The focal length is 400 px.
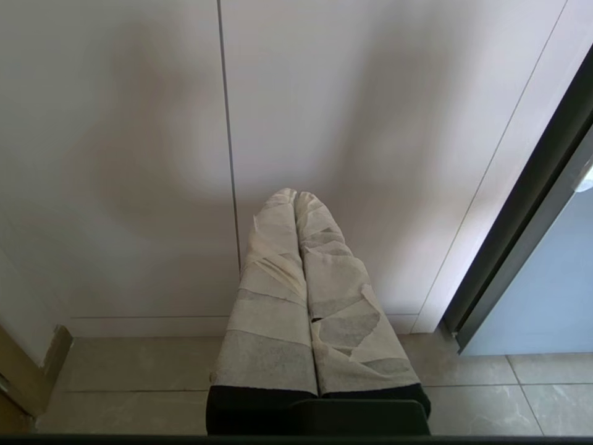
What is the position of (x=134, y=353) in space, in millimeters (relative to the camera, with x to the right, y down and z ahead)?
(-441, 354, 1057)

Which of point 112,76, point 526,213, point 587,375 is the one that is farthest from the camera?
point 587,375

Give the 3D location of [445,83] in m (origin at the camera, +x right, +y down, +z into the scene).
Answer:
(0.220, -0.207, 0.629)

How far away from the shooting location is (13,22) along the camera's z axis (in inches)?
19.24

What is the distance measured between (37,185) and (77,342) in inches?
22.61

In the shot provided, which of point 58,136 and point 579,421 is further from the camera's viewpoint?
point 579,421

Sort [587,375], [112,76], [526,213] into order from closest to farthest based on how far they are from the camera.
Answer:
1. [112,76]
2. [526,213]
3. [587,375]

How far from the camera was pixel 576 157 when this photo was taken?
0.698 meters

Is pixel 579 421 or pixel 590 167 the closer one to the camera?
pixel 590 167

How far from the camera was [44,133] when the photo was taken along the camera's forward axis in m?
0.605

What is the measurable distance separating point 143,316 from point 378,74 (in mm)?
793

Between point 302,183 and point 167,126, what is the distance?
0.251 meters

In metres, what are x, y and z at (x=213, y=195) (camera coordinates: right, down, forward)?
(-0.156, -0.050, 0.738)

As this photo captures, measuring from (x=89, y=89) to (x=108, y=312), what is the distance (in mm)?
611

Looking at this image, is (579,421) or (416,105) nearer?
(416,105)

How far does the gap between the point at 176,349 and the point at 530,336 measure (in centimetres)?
90.0

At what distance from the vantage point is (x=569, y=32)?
59.8 centimetres

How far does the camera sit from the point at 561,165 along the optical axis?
2.408 feet

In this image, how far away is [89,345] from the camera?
1.060 metres

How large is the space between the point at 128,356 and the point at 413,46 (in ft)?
3.209

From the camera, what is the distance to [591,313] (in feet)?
3.225

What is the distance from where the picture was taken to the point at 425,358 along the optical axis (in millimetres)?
1110

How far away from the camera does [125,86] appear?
0.570 meters
